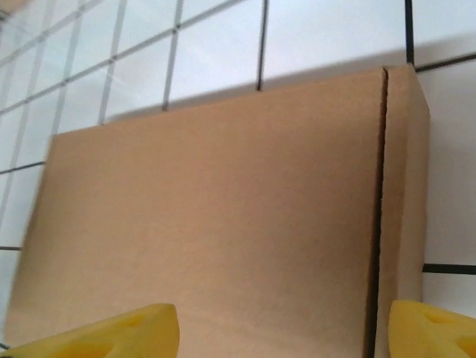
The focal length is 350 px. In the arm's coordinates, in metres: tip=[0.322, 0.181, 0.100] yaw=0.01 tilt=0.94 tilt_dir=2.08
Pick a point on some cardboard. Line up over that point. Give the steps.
Cardboard: at (233, 210)
Going straight down, the gripper lands at: (342, 317)
Gap right in the picture ≈ -0.050 m
Gap up in the picture ≈ 0.046 m
Picture right, in the arm's axes = (cos(yaw), sin(yaw)) = (cos(0.01), sin(0.01)) = (1.000, 0.010)
Picture up, in the arm's axes = (-sin(yaw), cos(yaw)) = (-0.010, 1.000)
Move = gap right × picture right + gap up × picture up = -0.050 × (1.000, 0.010) + 0.046 × (-0.010, 1.000) = (-0.050, 0.045) m
New position = tip + move = (0.322, 0.181) + (-0.050, 0.045) = (0.272, 0.226) m
Length of the move = √((-0.050)² + 0.045²) = 0.067 m
Lined up already (within 0.02 m)? 0.067 ≥ 0.02, so no
